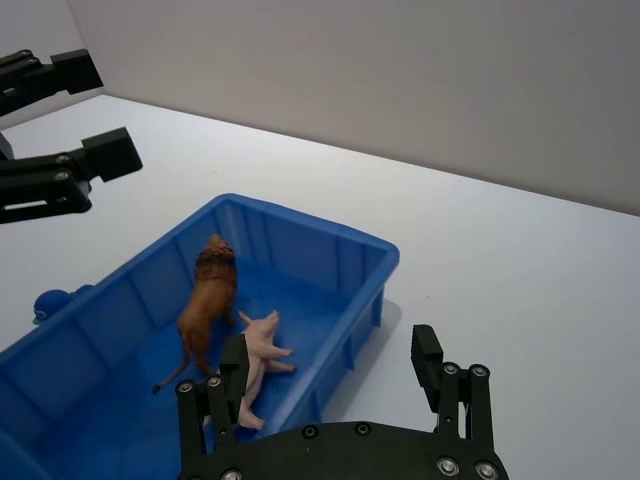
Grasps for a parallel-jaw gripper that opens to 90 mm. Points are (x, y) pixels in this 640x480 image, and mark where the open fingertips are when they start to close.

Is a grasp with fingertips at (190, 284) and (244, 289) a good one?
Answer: Yes

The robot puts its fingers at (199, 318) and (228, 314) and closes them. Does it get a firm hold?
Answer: No

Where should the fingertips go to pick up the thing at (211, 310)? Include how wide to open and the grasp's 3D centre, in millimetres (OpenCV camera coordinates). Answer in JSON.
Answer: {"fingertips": [[172, 323], [254, 309]], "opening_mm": 64, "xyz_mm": [-82, 59, 307]}

